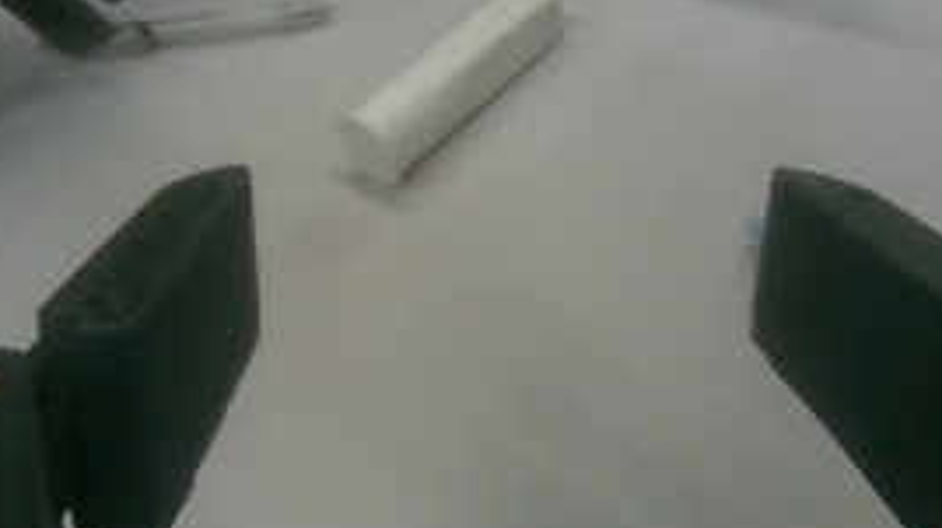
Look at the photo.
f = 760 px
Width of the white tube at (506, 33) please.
About 2.5 cm.
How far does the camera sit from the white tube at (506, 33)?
Looks like 25.1 cm.
